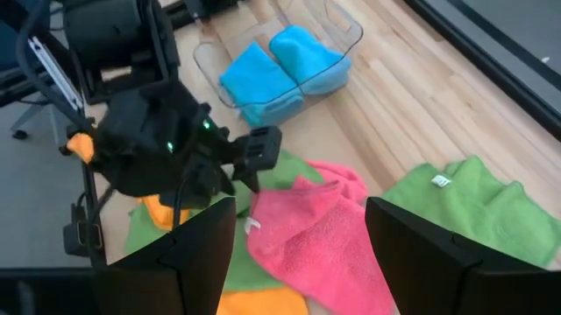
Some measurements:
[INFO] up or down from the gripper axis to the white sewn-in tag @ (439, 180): down
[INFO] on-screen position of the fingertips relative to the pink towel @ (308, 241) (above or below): above
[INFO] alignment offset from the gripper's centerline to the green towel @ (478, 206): right: 26.5 centimeters; down: 14.1 centimeters
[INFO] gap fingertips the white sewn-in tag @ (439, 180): 38.5 centimeters
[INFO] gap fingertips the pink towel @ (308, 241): 30.3 centimeters
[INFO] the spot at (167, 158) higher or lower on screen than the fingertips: higher
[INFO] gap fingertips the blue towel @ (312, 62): 43.5 centimeters
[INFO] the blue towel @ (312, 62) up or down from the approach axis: up
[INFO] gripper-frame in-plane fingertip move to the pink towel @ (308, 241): right: 3.3 centimeters; down: 19.0 centimeters
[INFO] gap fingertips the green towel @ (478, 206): 38.7 centimeters
